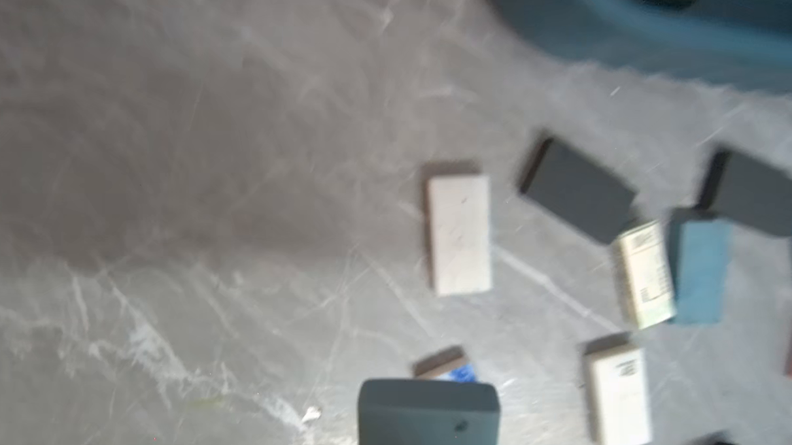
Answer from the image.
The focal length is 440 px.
Say the depth of the blue-grey eraser at 699,236. Use cm. A rough figure will do.
19 cm.
Could you tell me how long the blue-grey eraser at 699,236 is in the real world, in cm? A rough figure will do.
4 cm.
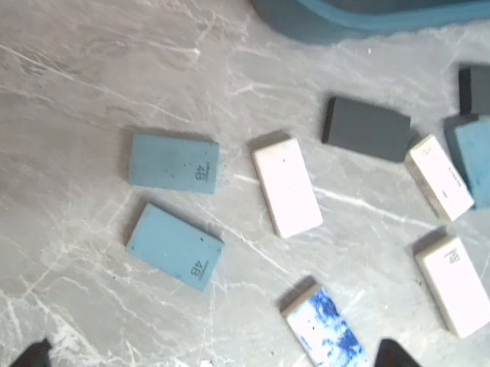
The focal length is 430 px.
Say the depth of the grey-blue eraser at 172,163. Use cm. A rough figure will do.
21 cm.
Could you tell me how long the white eraser at 277,160 is in the real world, in cm? A rough figure will do.
4 cm.
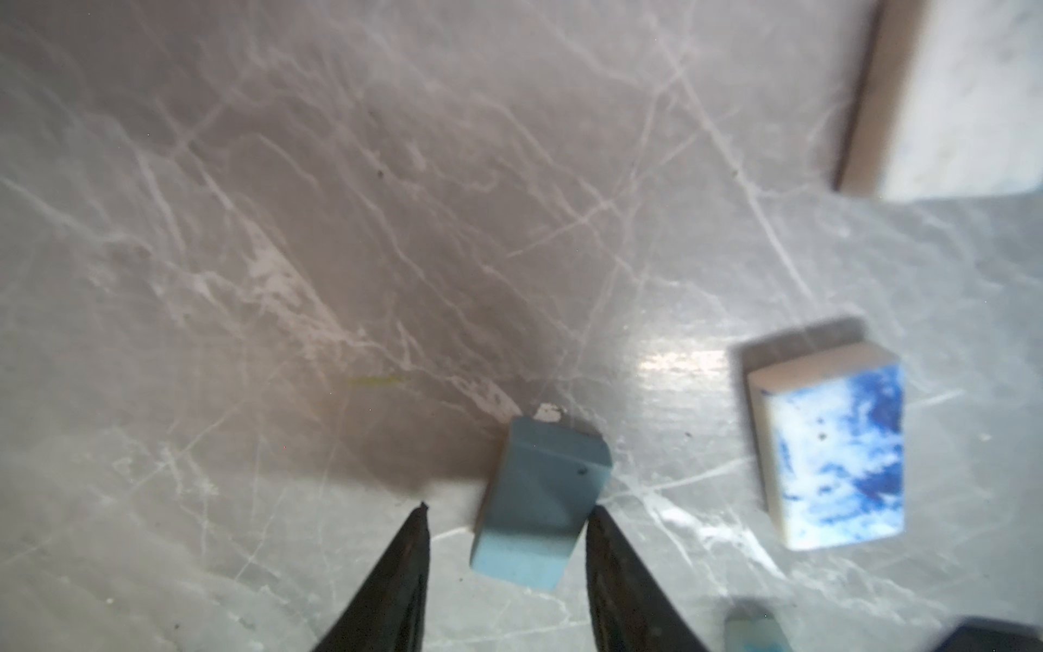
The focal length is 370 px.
Say the depth of the light blue eraser at 555,463. Use cm. A rough figure will do.
8 cm.
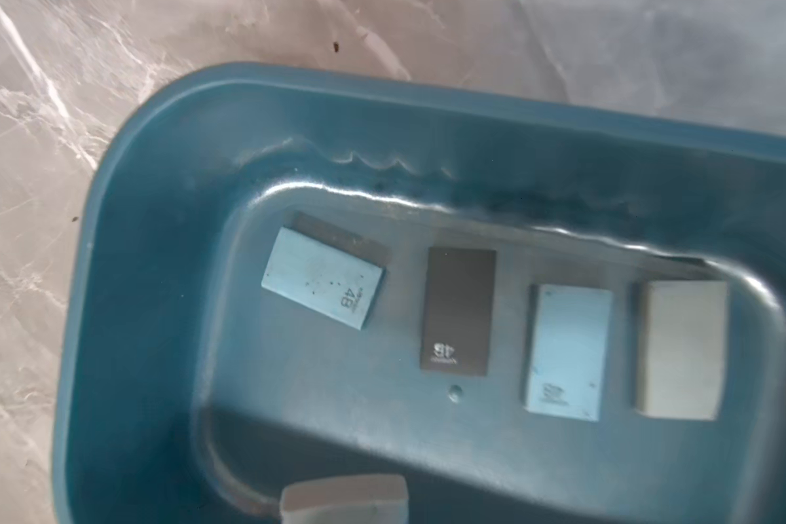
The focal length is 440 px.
Say the depth of the pale gray eraser at 684,305. Use cm. A rough figure will do.
15 cm.
